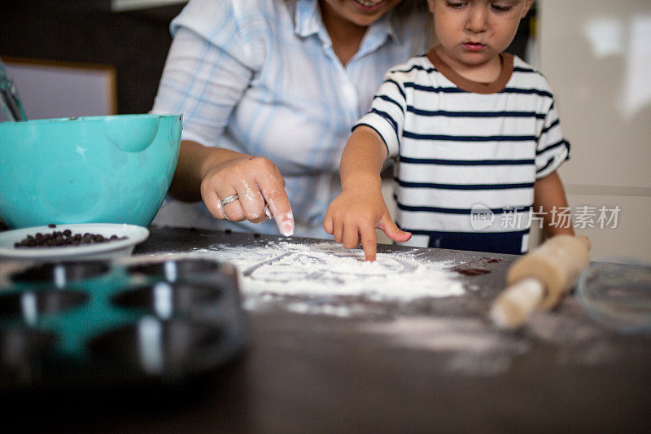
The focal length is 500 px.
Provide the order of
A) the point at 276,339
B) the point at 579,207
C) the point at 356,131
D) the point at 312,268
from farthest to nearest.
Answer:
the point at 579,207 > the point at 356,131 > the point at 312,268 > the point at 276,339

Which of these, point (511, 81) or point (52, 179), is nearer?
point (52, 179)

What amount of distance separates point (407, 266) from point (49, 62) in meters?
3.28

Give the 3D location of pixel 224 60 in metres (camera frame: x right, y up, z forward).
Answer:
(-0.19, 0.30, 0.94)

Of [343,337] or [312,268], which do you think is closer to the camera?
[343,337]

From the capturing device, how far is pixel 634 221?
1833 mm

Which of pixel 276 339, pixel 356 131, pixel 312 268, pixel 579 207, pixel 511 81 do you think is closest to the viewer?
pixel 276 339

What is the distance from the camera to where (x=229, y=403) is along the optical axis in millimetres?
275

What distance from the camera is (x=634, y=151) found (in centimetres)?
182

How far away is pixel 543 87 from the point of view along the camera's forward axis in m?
1.10

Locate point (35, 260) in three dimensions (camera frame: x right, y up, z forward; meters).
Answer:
(-0.28, -0.04, 0.49)

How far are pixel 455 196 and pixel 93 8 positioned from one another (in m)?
3.17

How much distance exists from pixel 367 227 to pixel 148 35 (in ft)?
11.6

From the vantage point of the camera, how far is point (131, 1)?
325 centimetres

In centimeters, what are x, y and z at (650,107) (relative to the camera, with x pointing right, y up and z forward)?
(116, 39, 177)

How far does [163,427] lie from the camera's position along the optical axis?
9.9 inches

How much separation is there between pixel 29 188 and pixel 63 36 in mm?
3084

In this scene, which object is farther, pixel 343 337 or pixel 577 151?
pixel 577 151

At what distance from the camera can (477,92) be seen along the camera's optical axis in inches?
41.8

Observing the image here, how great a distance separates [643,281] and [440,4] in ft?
2.22

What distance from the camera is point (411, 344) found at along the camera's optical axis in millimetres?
342

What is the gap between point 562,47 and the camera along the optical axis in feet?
6.05

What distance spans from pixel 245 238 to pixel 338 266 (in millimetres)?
241
